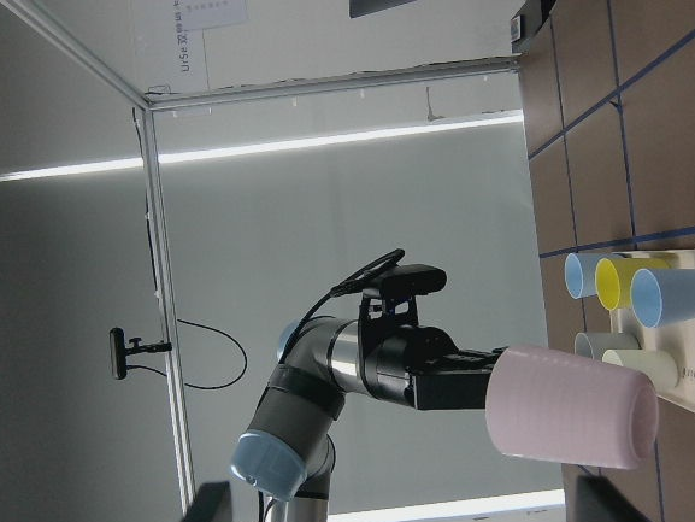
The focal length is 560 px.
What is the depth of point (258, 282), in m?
2.374
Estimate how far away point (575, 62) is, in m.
1.030
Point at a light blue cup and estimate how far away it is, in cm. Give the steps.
Position in the image: (667, 295)
Edge pixels: (675, 269), (675, 322)
Size in pixels = 322 - 269 = 53 px
Physical size ≈ 6.6 cm
Depth = focal length * physical size / size in pixels = 560 * 6.6 / 53 = 69.7 cm
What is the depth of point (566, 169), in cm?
112.9
